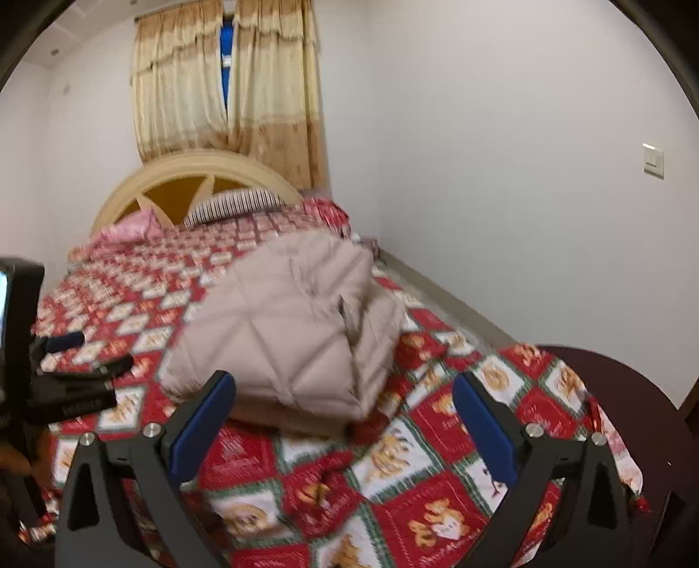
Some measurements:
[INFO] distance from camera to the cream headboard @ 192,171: 157.5cm
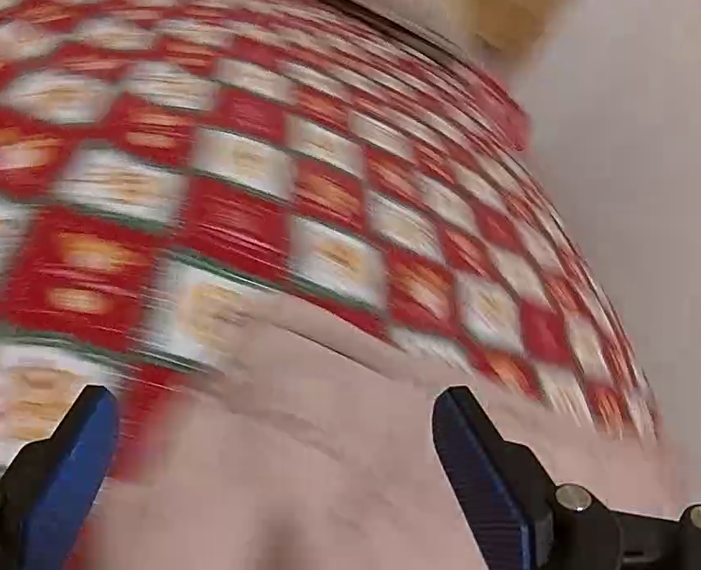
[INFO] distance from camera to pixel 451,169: 80.3cm
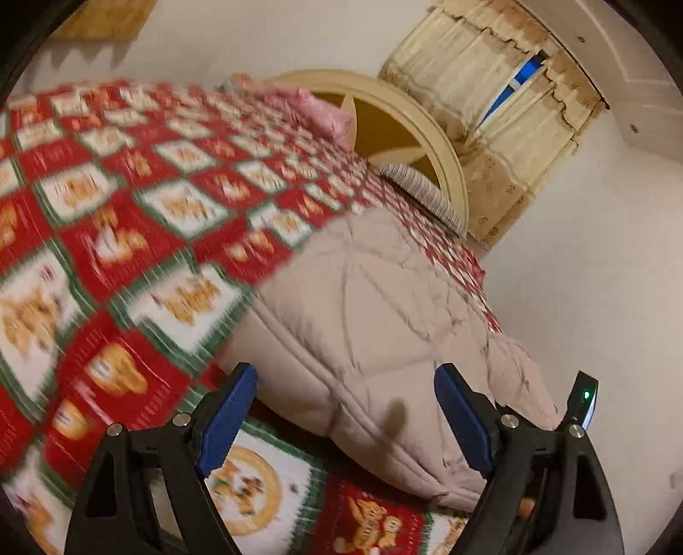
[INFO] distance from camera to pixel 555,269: 154.0cm
